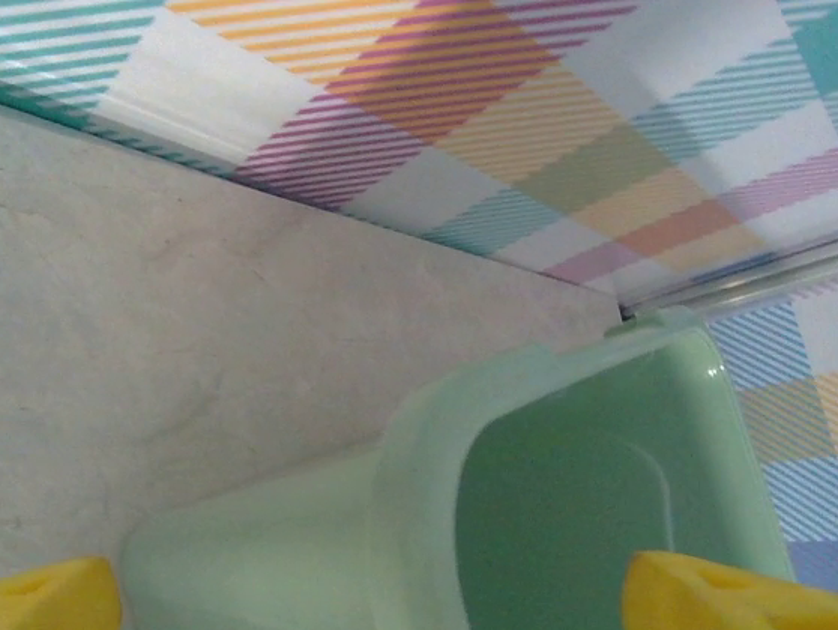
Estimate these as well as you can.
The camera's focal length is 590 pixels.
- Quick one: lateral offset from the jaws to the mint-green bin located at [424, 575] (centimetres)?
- right 1.0 centimetres
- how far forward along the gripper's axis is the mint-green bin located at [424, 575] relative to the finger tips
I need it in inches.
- 0.4 inches
